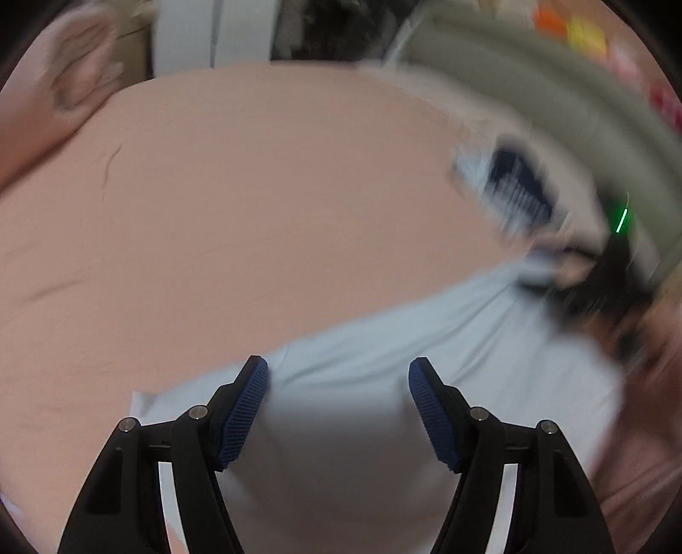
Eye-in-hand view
Q: What is the distance between the camera and the spot at pixel [485, 93]?
A: 68.0 cm.
Q: As seen in the photo, which lies farther from the camera: the spot at pixel [486, 126] or the spot at pixel [117, 292]?
A: The spot at pixel [486, 126].
Q: Estimate how far the spot at pixel [485, 93] lies from the spot at pixel [161, 434] in the physical scene.
A: 118.0 cm.
Q: Is the spot at pixel [512, 101] set back farther from the camera than the spot at pixel [254, 274]?
A: Yes.
